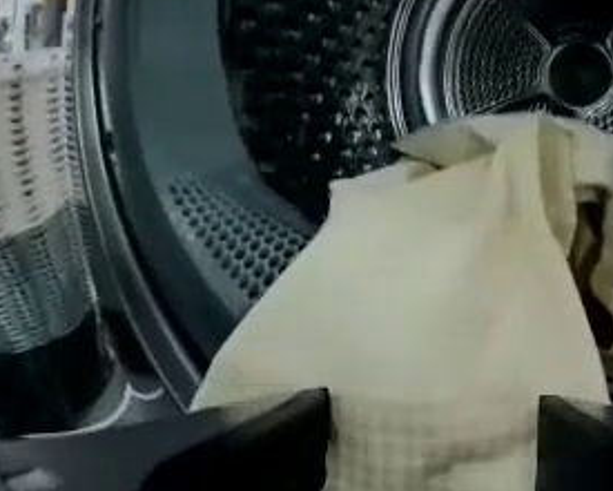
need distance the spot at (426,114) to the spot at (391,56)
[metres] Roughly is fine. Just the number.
0.11
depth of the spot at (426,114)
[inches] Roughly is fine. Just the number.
19
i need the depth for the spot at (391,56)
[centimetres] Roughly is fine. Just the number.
46
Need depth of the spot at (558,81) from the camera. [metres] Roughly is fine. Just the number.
0.35
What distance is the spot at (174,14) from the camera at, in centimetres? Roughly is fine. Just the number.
18
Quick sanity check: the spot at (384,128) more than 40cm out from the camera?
yep
